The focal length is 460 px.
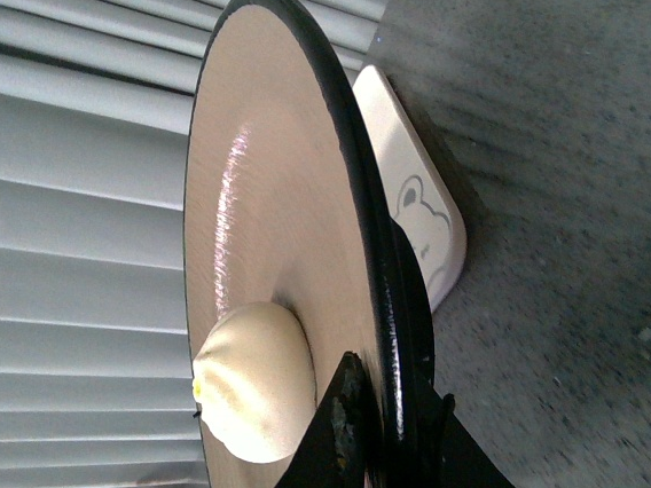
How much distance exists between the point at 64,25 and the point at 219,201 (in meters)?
0.321

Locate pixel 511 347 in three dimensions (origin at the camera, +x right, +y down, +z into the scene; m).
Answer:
(0.089, 0.050, 0.215)

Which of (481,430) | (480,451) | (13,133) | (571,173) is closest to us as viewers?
(480,451)

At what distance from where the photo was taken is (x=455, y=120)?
0.964 ft

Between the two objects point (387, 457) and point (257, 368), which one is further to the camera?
point (257, 368)

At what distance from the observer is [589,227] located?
18.6cm

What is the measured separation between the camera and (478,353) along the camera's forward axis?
0.236 m

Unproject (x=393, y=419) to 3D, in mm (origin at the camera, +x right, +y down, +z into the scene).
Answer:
(11, 27, 70)

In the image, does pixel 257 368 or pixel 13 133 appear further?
pixel 13 133

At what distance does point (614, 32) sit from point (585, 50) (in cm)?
1.4

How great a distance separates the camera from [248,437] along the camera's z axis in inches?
5.64

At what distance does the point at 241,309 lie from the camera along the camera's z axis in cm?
16.7

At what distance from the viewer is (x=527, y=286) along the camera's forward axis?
0.694ft

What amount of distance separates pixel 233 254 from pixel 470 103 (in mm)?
172

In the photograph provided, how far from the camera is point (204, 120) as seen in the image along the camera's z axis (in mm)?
212

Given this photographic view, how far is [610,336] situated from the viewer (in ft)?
0.553

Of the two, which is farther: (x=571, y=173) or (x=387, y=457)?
(x=571, y=173)

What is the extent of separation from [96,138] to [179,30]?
0.158 m

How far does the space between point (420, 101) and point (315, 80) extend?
10.82 inches

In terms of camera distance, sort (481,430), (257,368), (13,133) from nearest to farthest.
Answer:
1. (257,368)
2. (481,430)
3. (13,133)

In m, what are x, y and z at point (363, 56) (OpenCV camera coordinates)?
(0.039, -0.192, 0.475)

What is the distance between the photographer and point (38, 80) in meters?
0.436

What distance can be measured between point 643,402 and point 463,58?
0.227m
